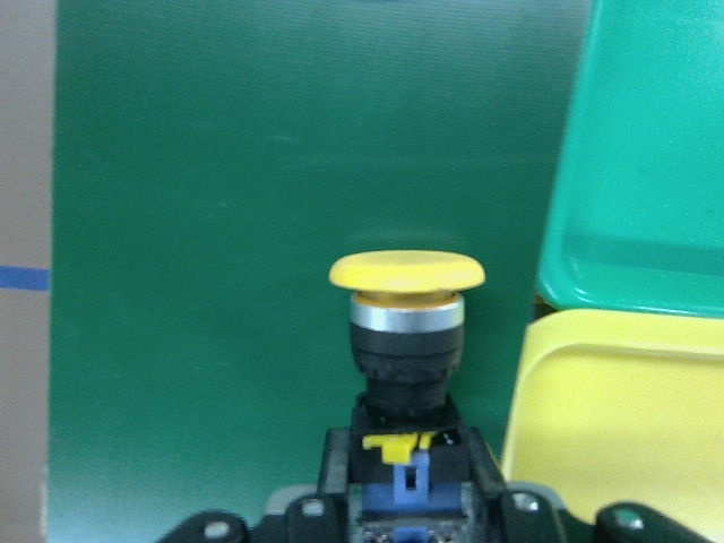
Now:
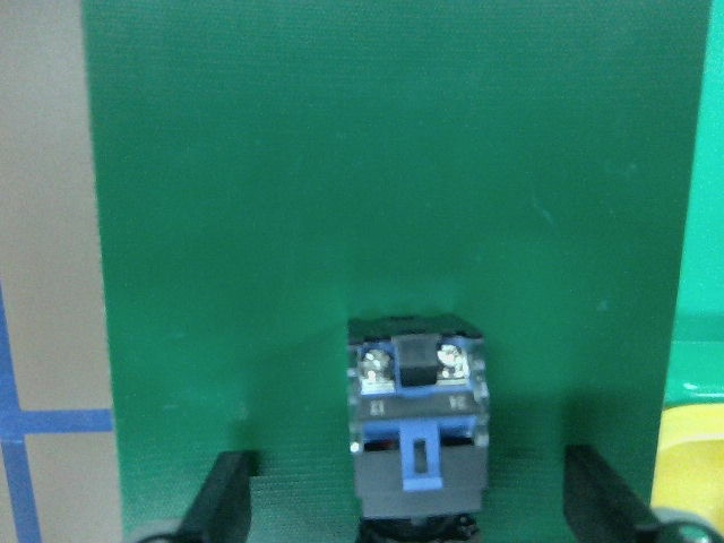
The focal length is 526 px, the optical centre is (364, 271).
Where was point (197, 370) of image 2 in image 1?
[123, 193]
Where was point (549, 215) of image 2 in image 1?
[445, 86]
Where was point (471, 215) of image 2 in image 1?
[376, 78]
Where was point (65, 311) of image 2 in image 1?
[25, 173]
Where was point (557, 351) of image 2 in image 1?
[443, 213]
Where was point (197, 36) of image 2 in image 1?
out of view
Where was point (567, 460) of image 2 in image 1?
on the gripper
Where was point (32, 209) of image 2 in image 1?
[4, 74]
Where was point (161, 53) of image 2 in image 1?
out of view
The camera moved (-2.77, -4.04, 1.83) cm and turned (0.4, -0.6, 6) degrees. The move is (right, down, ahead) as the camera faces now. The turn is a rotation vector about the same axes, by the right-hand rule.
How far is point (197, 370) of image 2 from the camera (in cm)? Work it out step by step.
In image 1: (123, 193)
Lens distortion: small
With the camera's turn undone = (123, 193) rotated by (-0.4, 0.6, -6) degrees = (123, 222)
Parallax in y = 222 - 370 = -148 px
Pixels from centre = 222 - 271 = -49 px
Depth = (focal length * move down - pixels from centre * move ahead) / parallax = (526 * (-4.04) - (-49) * 1.83) / (-148) = (-2125.04 - (-89.67)) / (-148) = -2035.37 / (-148) = 13.8 cm
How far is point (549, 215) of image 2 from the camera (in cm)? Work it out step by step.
In image 1: (445, 86)
Lens distortion: small
With the camera's turn undone = (445, 86) rotated by (-0.4, 0.6, -6) degrees = (431, 82)
Parallax in y = 82 - 215 = -133 px
Pixels from centre = 82 - 271 = -189 px
Depth = (focal length * move down - pixels from centre * move ahead) / parallax = (526 * (-4.04) - (-189) * 1.83) / (-133) = (-2125.04 - (-345.87)) / (-133) = -1779.17 / (-133) = 13.4 cm
